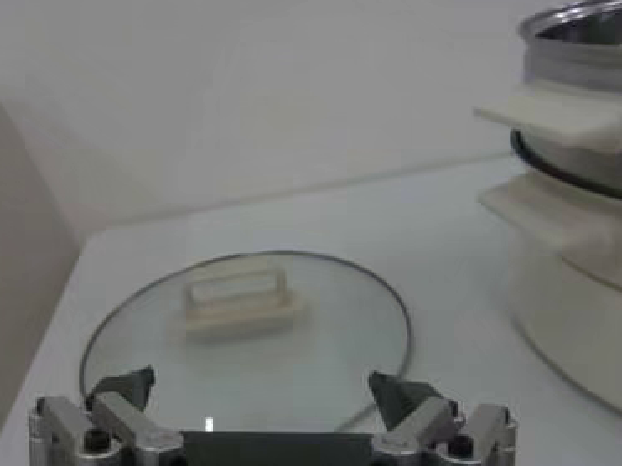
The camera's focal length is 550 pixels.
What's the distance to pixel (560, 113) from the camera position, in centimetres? Depth: 28.9 cm.
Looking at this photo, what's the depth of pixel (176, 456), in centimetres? Approximately 14.2 cm.
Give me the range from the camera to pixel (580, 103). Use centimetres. Somewhere near 29.1 cm.
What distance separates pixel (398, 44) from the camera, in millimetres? 687 mm from the camera.
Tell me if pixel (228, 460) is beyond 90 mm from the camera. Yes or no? Yes.
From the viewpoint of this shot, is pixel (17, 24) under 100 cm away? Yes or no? Yes.
